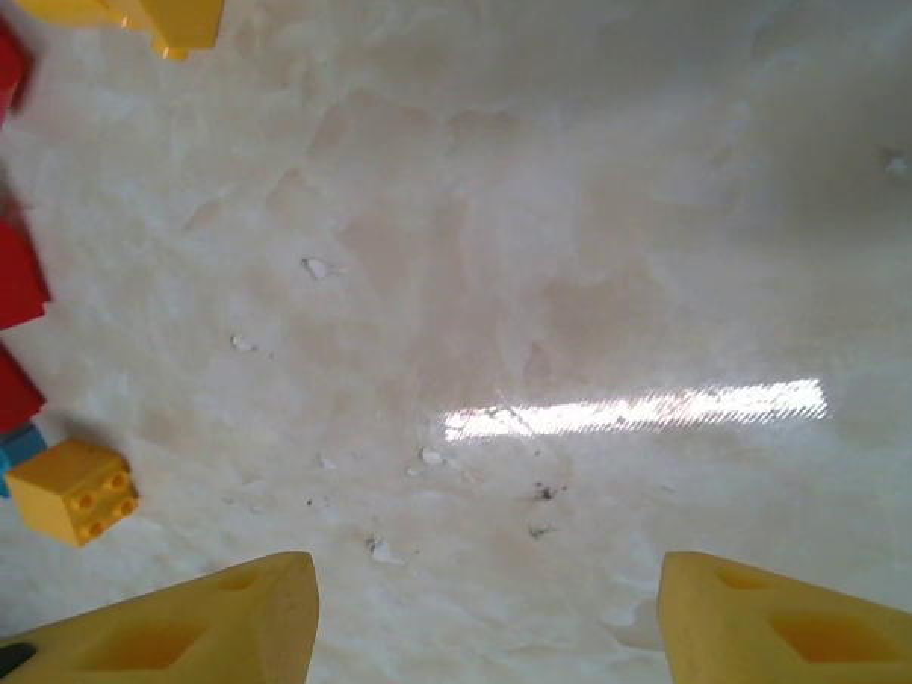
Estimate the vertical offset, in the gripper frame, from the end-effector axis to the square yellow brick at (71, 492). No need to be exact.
It's 95 mm down.
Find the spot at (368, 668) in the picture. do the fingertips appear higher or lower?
The fingertips are higher in the picture.
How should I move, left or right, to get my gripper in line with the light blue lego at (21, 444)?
Left for the light blue lego at (21, 444).
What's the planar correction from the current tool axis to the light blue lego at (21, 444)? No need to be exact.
The gripper should go 234 mm left and 97 mm down.
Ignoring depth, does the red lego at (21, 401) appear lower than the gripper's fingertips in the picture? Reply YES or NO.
NO.
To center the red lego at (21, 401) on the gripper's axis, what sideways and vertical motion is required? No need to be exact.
The sideways and vertical offset from the gripper's axis to the red lego at (21, 401) is 221 mm left and 70 mm down.
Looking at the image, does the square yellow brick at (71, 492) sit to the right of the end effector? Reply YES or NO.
NO
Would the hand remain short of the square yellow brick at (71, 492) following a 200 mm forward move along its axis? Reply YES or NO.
NO
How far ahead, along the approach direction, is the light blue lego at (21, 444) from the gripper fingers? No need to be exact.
181 mm more.
